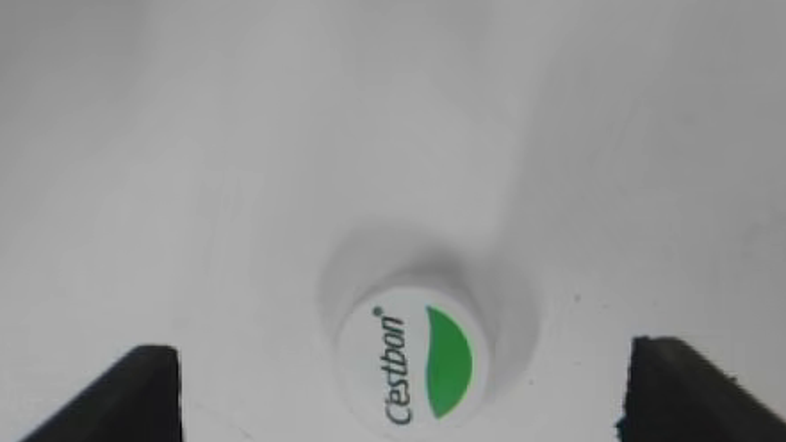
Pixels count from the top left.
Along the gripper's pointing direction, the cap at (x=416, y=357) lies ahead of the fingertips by 3.7 centimeters.
